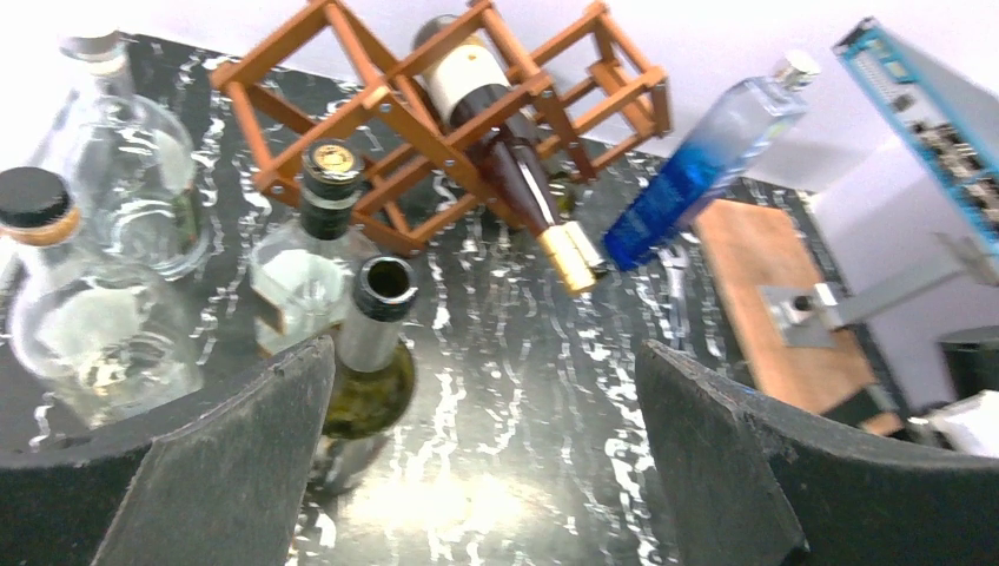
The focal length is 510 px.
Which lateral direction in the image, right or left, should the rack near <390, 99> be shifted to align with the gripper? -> right
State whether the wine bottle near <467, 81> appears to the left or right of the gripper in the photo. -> left
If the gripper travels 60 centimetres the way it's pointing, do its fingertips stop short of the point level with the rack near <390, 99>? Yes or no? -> no
